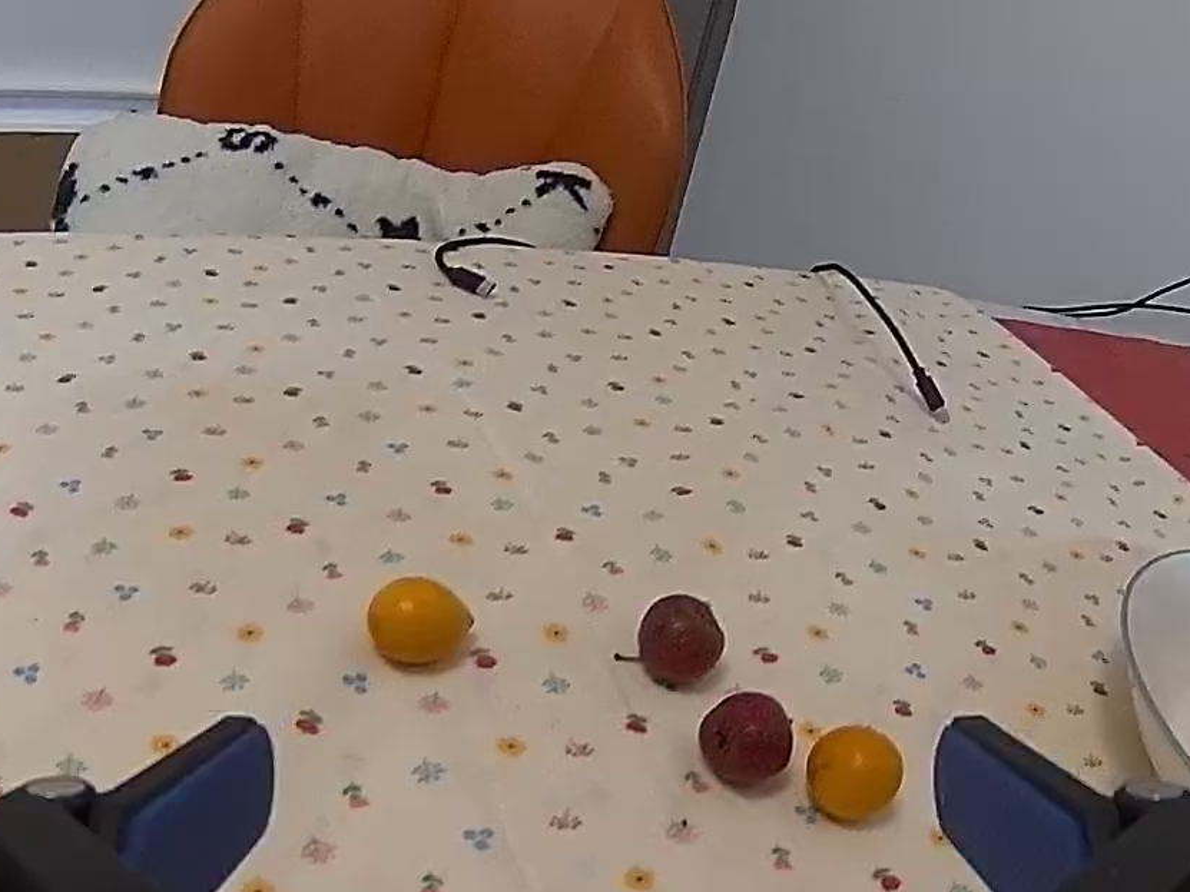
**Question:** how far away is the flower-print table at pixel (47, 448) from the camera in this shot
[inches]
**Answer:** 12.7

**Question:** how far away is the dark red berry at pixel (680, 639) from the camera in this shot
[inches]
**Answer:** 11.5

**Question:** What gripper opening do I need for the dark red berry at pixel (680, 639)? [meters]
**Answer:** 0.025

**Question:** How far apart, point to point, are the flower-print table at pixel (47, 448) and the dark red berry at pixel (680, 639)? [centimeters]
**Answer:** 21.6

